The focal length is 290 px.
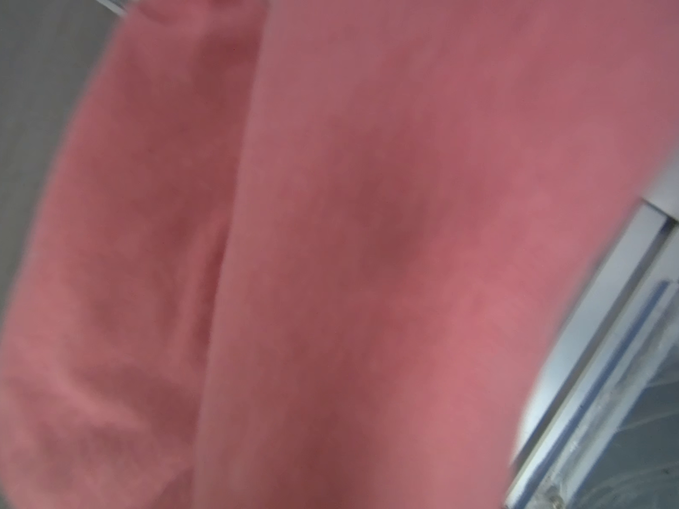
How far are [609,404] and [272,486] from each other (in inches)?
10.62

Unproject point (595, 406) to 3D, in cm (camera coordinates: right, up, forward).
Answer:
(17.9, -10.1, 23.0)

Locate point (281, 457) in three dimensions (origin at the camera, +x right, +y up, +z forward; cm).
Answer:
(-1.4, -4.7, 6.9)

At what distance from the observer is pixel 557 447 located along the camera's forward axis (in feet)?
0.752

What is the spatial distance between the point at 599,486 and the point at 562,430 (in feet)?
0.161

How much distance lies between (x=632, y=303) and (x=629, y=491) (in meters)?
0.131

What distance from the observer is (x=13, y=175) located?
0.150 meters

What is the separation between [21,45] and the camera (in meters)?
0.146

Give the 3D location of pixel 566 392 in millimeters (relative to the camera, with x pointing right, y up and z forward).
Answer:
(159, -92, 227)

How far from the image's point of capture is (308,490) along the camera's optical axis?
6.0 centimetres

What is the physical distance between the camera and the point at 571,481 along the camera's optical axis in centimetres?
23.2

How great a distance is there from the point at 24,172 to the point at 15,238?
39mm

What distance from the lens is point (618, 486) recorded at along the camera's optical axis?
0.238 metres

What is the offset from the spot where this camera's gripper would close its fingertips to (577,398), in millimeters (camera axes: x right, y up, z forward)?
(181, -45, 135)

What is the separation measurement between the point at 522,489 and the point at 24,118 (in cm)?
41.1

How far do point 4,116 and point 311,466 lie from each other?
0.814ft

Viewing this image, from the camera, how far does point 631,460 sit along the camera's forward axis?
0.777ft

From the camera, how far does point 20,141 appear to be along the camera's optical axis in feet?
0.490

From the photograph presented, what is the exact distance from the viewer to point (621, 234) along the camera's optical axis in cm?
22.2
